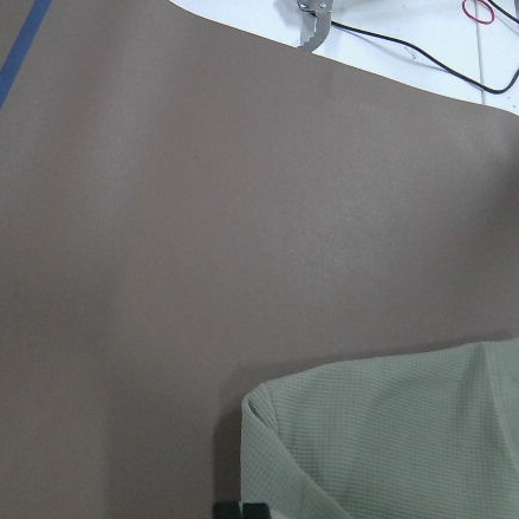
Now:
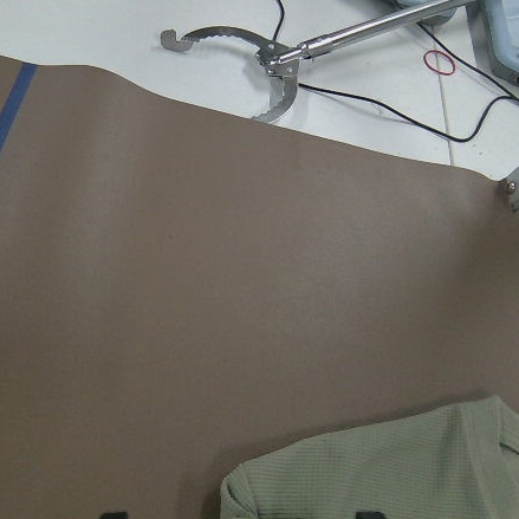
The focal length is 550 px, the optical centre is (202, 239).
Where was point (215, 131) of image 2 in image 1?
[247, 53]
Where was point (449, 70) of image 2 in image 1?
[488, 19]
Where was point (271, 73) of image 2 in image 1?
[303, 8]
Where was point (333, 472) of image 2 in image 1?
[352, 398]
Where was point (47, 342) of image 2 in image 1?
[68, 250]
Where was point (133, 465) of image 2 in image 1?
[150, 376]
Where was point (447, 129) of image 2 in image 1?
[482, 79]
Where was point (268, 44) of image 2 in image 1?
out of view
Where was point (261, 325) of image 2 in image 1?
[286, 251]
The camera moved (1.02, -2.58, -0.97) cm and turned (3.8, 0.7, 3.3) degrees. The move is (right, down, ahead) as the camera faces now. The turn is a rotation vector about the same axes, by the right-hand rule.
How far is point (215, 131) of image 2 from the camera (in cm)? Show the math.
Same point in image 1: (247, 53)
Lens distortion: small
Without the rotation = (247, 53) rotated by (-3.8, -0.7, -3.3) degrees = (230, 91)
Disparity in y = 91 - 131 = -40 px
Pixels from centre = 91 - 239 = -148 px
Depth = (focal length · move down - pixels from centre · move ahead) / disparity = (550 · (-2.58) - (-148) · (-0.97)) / (-40) = (-1419 - 143.56) / (-40) = -1562.56 / (-40) = 39.1 cm
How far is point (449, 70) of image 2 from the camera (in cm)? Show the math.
Same point in image 1: (488, 19)
Lens distortion: small
Without the rotation = (488, 19) rotated by (-3.8, -0.7, -3.3) degrees = (461, 46)
Disparity in y = 46 - 70 = -24 px
Pixels from centre = 46 - 239 = -193 px
Depth = (focal length · move down - pixels from centre · move ahead) / disparity = (550 · (-2.58) - (-193) · (-0.97)) / (-24) = (-1419 - 187.21) / (-24) = -1606.21 / (-24) = 66.9 cm
